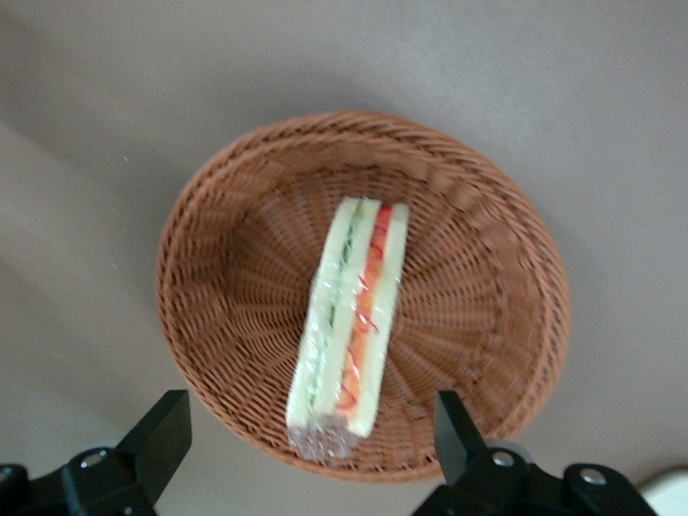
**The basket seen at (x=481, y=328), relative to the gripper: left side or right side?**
right

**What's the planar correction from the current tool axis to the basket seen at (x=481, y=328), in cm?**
11.7 cm to the right / 2.4 cm down

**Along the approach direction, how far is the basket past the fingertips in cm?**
15.7 cm

